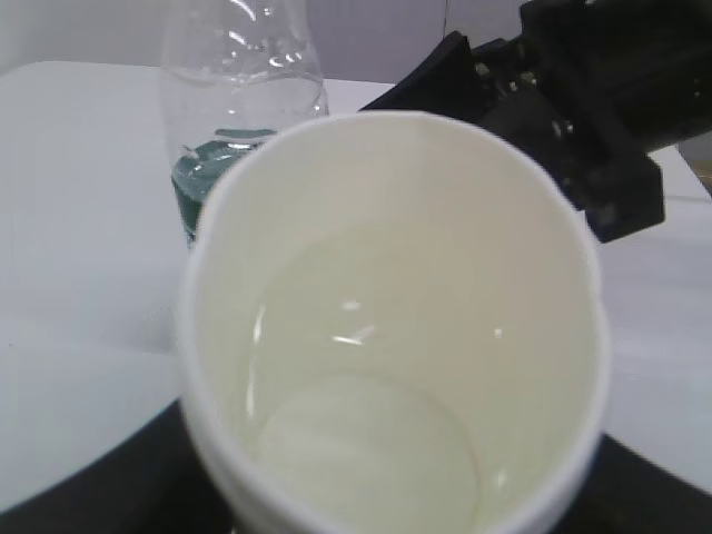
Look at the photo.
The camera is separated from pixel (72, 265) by 11 inches.
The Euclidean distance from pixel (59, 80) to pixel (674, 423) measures 20 inches.
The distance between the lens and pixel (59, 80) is 19 inches.
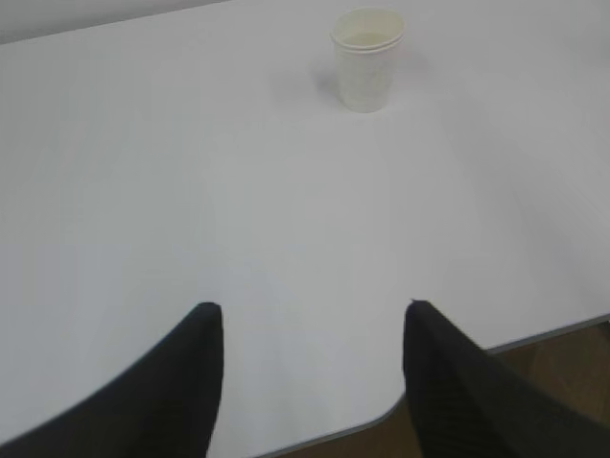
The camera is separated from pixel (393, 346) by 14 inches.
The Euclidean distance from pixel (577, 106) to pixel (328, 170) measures 11 inches.
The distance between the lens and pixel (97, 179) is 18 inches.
